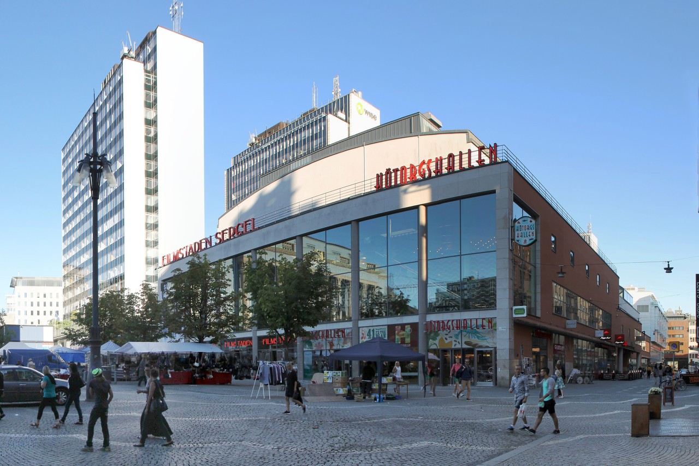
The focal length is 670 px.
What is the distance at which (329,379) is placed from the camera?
2978cm

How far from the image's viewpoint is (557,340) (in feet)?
162

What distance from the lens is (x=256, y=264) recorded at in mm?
40812

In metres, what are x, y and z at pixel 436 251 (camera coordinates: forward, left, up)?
(40.53, -5.28, -1.09)

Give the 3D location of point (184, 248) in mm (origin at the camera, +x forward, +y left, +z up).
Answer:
(70000, 17226, -1600)

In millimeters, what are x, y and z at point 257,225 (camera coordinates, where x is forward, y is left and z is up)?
(60062, 8260, 686)

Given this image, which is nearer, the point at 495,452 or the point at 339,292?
the point at 495,452

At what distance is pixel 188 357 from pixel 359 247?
14.8 metres

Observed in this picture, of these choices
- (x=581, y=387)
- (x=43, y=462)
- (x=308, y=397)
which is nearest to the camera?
(x=43, y=462)

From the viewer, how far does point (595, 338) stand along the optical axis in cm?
6347

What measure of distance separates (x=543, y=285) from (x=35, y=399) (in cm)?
3136

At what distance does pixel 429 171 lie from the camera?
1614 inches

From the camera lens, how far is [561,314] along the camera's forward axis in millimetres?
49094

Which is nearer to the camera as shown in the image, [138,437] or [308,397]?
[138,437]

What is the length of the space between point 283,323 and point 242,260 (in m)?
23.3

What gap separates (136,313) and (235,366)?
11058 millimetres

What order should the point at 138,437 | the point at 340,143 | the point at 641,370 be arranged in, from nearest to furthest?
the point at 138,437, the point at 340,143, the point at 641,370

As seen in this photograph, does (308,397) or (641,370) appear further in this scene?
(641,370)

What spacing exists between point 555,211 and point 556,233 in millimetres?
1706

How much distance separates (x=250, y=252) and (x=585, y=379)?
1118 inches

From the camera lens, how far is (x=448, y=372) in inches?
1560

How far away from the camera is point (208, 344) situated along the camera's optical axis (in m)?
39.9

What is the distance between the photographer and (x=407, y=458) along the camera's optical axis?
1229 centimetres
